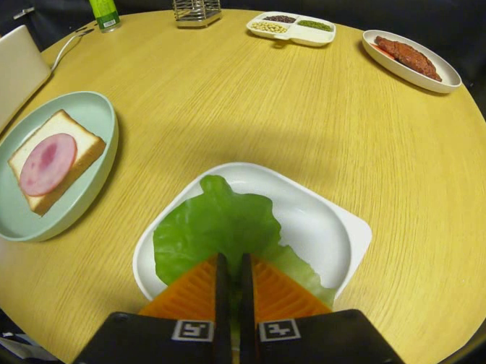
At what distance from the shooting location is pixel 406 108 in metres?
0.254

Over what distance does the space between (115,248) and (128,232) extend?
0.065ft

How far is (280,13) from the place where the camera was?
386mm

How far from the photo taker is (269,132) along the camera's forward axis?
0.754 ft

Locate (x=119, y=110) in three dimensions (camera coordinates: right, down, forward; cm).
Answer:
(-15.6, -10.1, 25.5)

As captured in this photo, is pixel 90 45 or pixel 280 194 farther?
pixel 90 45

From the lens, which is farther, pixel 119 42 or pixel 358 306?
pixel 119 42

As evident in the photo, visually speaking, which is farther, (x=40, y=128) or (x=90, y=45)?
(x=90, y=45)

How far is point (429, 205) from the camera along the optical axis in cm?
18.1

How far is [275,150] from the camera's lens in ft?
0.713

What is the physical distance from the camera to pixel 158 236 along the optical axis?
16.1cm

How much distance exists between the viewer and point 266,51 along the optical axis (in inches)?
12.67

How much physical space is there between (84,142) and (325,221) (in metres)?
0.241

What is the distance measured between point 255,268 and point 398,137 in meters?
0.228

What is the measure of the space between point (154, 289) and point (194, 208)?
0.076 meters

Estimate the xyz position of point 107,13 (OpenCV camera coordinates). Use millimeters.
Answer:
(-351, -487, 377)

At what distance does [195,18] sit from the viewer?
35.5 centimetres
